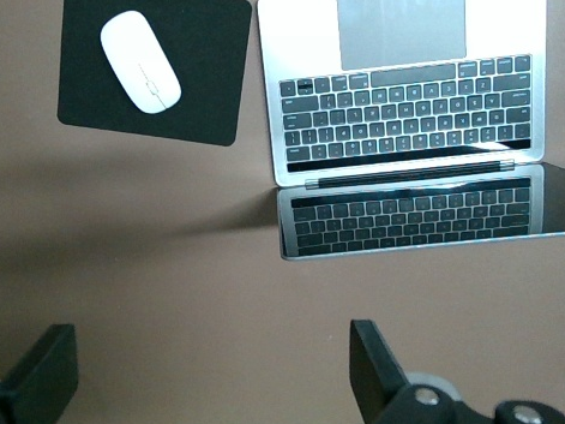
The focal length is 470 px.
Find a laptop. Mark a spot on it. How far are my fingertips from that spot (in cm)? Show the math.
Where the fingertips would meet: pixel (215, 332), depth ~ 16.4 cm
Laptop: pixel (404, 85), depth ~ 50.5 cm
Forward = object depth - fingertip depth = 50.5 - 16.4 = 34.1 cm
Right of the fingertips ~ 18.4 cm
Down from the fingertips ~ -13.9 cm
Total distance = sqrt(forward**2 + right**2 + down**2) = sqrt(34.1**2 + 18.4**2 + (-13.9)**2) = 41.2 cm
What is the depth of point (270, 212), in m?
0.544
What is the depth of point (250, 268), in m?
0.560
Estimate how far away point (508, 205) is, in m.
0.390
